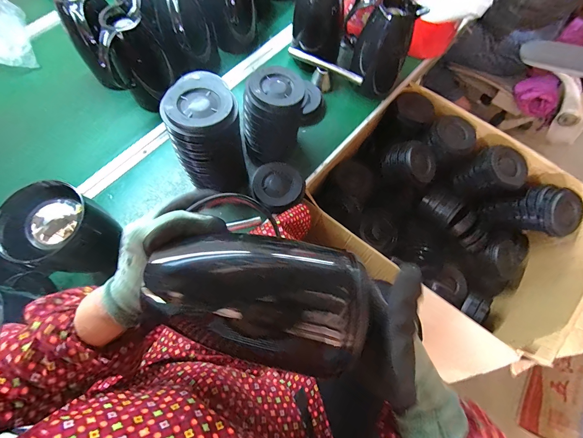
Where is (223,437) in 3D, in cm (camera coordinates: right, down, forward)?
(-6.2, 19.7, 25.2)

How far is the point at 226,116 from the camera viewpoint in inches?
17.72

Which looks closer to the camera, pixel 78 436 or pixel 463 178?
pixel 78 436

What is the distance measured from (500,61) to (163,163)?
1.287 metres

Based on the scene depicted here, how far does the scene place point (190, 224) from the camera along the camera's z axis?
0.286m

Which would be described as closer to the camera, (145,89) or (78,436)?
(78,436)

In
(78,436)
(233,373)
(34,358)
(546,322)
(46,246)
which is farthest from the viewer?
(546,322)

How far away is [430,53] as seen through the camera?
0.792m

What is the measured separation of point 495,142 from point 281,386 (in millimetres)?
821

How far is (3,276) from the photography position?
0.451 metres

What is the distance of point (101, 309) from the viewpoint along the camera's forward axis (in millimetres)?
285

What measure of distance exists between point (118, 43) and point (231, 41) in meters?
0.294

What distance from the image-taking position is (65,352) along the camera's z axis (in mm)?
266

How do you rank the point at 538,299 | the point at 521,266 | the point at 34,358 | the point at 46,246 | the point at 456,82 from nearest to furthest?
the point at 34,358 < the point at 46,246 < the point at 538,299 < the point at 521,266 < the point at 456,82

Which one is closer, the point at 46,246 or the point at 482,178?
the point at 46,246

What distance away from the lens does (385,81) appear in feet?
2.341

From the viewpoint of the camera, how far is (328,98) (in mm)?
752

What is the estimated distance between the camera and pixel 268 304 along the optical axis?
0.287 metres

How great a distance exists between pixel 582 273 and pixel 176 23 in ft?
3.533

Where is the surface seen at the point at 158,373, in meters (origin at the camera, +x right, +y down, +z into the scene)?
(-0.190, 0.221, 0.400)

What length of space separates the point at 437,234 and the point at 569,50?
2.314 feet

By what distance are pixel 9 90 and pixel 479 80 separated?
5.358 ft

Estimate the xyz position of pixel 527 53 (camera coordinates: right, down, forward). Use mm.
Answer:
(746, -522, 884)
